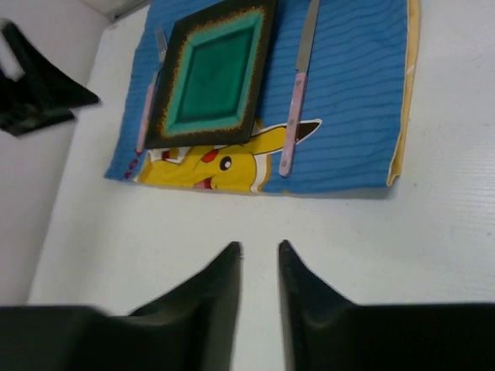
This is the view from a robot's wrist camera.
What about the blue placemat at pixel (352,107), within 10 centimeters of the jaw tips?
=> No.
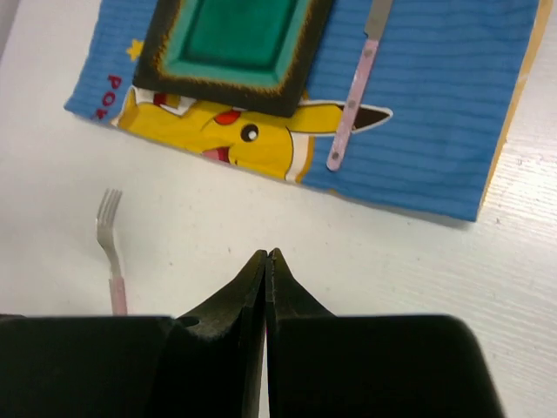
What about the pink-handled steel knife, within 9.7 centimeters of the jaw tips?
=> No.
